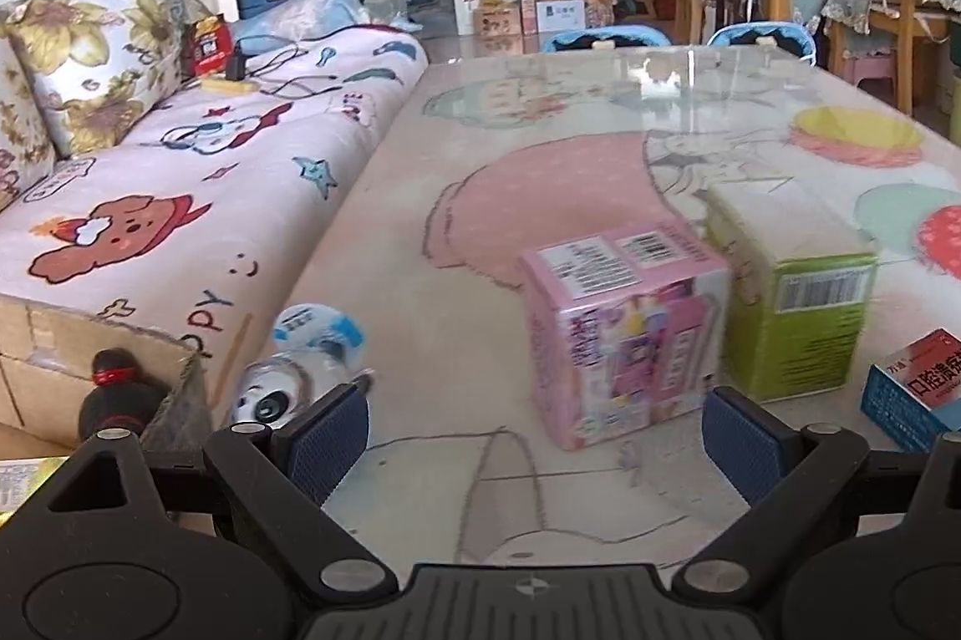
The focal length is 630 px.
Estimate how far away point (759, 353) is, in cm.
21.6
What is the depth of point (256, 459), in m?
0.083
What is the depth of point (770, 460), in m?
0.100
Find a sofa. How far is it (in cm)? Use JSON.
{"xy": [155, 182], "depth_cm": 81.3}
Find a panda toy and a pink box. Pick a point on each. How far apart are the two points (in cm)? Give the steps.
Panda toy: pixel (290, 383), depth ≈ 19.7 cm
Pink box: pixel (622, 333), depth ≈ 20.0 cm
Offset in the image plane ≈ 11.4 cm
Depth offset = 20.0 − 19.7 = 0.3 cm
Straight-line distance = √(offset in the image plane² + depth offset²) = √(11.4² + 0.3²) = 11.4 cm
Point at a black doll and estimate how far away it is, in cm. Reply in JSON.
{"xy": [114, 393], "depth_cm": 19.6}
